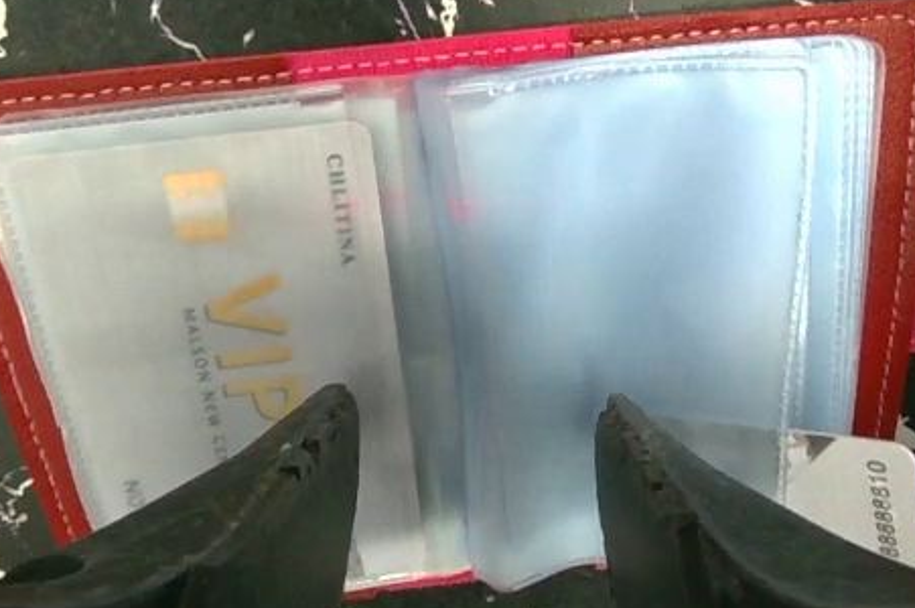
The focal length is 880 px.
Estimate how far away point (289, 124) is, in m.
0.131
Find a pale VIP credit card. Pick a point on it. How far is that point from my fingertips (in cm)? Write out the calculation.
Where the fingertips would meet: pixel (473, 409), depth ≈ 14.9 cm
Pale VIP credit card: pixel (189, 246), depth ≈ 13.5 cm
Ahead = object depth - fingertip depth = 13.5 - 14.9 = -1.4 cm
Right of the fingertips ≈ -4.4 cm
Down from the fingertips ≈ -2.7 cm
Total distance = √(ahead² + right² + down²) = √((-1.4)² + (-4.4)² + (-2.7)²) = 5.3 cm
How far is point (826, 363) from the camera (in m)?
0.149
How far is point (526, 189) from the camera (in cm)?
13.4
